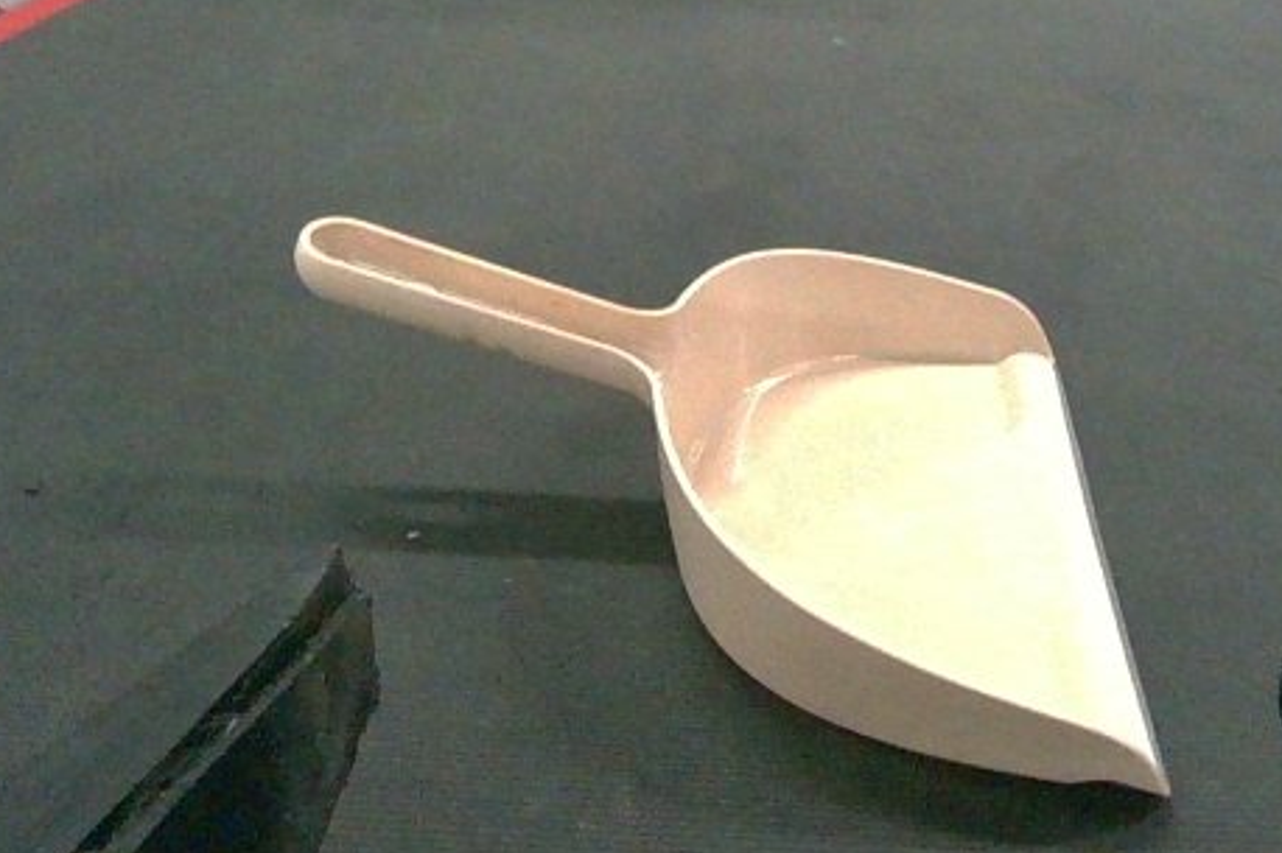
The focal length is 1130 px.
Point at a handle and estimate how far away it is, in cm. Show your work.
Pixel: (368, 267)
Opposite edges: (297, 249), (657, 356)
Size in pixels = sqrt((657 - 297)^2 + (356 - 249)^2) = 376 px
True size ≈ 12.6 cm
Distance = focal length * true size / size in pixels = 1130 * 12.6 / 376 = 37.9 cm
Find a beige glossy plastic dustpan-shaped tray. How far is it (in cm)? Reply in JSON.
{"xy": [883, 527], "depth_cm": 41.6}
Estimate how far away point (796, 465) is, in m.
0.442
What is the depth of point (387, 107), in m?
0.763
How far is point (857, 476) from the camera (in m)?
0.439
